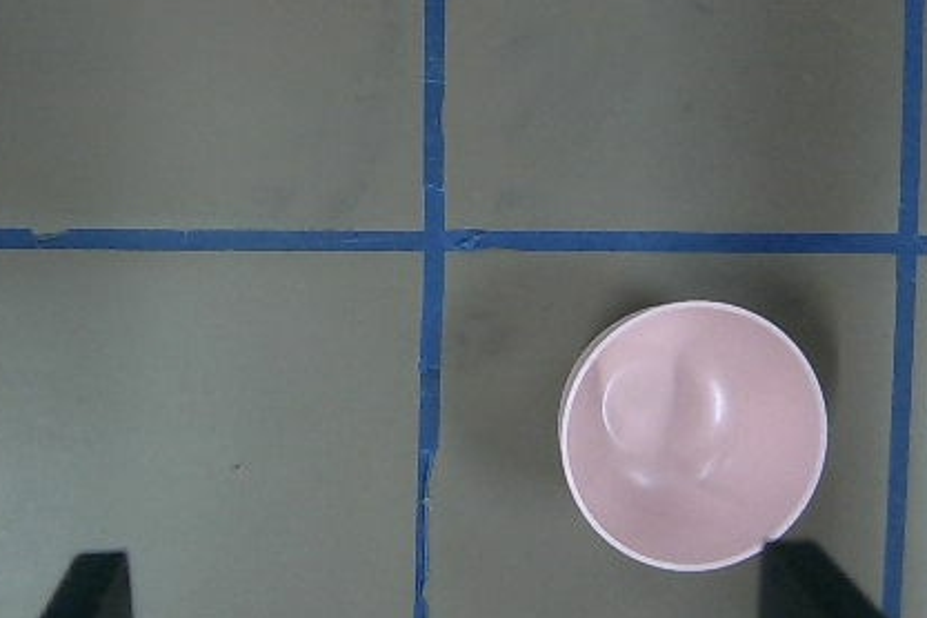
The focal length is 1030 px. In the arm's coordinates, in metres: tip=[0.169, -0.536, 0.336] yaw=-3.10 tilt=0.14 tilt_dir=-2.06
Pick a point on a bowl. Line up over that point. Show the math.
Bowl: at (692, 407)
Going straight down, the gripper lands at: (345, 334)
Gap right in the picture ≈ 0.167 m
Gap up in the picture ≈ -0.041 m
Picture right, in the arm's axes = (cos(yaw), sin(yaw)) = (cos(-3.10), sin(-3.10)) = (-0.999, -0.042)
Picture up, in the arm's axes = (-sin(yaw), cos(yaw)) = (0.042, -0.999)
Move = gap right × picture right + gap up × picture up = 0.167 × (-0.999, -0.042) + (-0.041) × (0.042, -0.999) = (-0.169, 0.034) m
New position = tip + move = (0.169, -0.536) + (-0.169, 0.034) = (0.000, -0.502) m
Distance to move = √((-0.169)² + 0.034²) = 0.172 m
Already lined up (within 0.02 m)? 0.172 ≥ 0.02, so no
